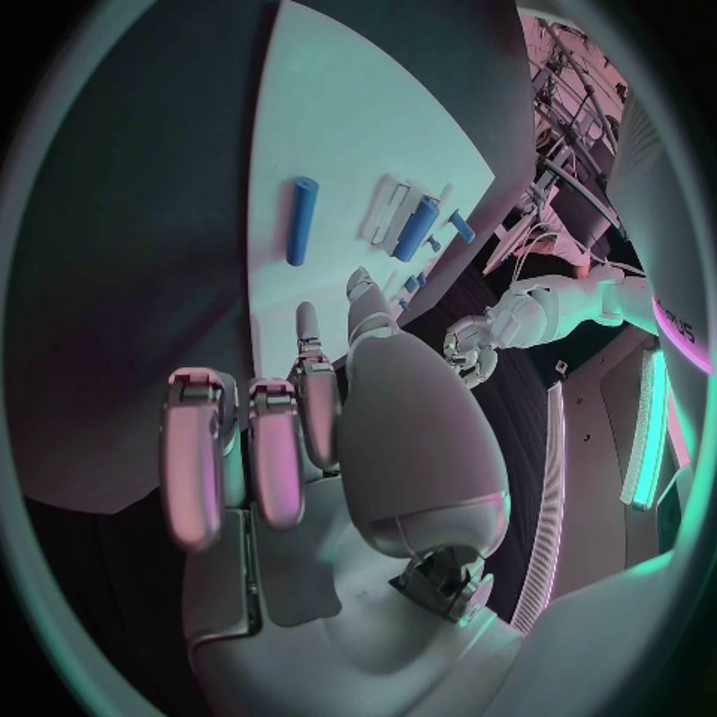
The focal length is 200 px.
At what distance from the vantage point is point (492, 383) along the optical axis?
1359 mm

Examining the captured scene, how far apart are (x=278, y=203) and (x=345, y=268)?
0.359 feet

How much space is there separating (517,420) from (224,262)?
2053 millimetres

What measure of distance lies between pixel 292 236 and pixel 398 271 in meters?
0.213

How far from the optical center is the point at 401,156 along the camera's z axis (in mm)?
133

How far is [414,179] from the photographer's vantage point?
16.5 centimetres

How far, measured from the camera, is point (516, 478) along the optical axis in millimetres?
1174

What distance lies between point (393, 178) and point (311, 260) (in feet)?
0.302

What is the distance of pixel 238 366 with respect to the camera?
0.207 meters

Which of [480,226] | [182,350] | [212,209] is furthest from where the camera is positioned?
[480,226]

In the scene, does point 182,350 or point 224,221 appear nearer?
point 224,221

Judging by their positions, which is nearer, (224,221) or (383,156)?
(224,221)

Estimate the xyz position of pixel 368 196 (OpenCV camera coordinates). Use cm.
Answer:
(1.3, -11.1, 15.0)

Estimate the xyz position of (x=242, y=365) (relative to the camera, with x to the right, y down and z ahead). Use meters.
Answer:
(-0.127, 0.007, 0.212)

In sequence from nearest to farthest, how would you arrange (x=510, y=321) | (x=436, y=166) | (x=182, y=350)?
(x=182, y=350), (x=436, y=166), (x=510, y=321)

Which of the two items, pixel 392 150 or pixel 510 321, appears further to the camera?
pixel 510 321

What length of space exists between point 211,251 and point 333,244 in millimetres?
104

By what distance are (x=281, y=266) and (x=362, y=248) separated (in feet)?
0.303

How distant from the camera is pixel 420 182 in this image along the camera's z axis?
0.565 feet

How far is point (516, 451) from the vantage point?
4.138ft

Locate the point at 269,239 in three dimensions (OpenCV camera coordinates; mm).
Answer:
(-58, -66, 123)

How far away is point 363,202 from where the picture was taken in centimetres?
15.2

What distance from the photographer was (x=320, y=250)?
16.5 centimetres
